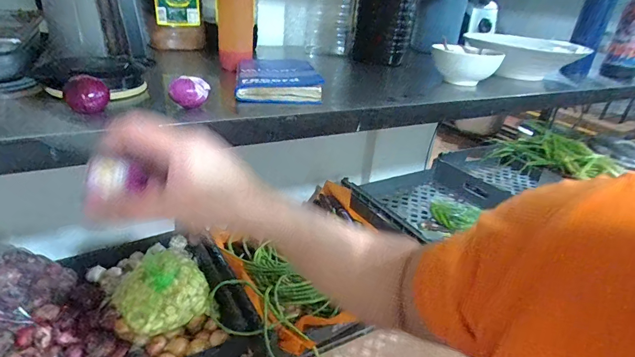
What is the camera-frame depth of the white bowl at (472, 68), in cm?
84.0
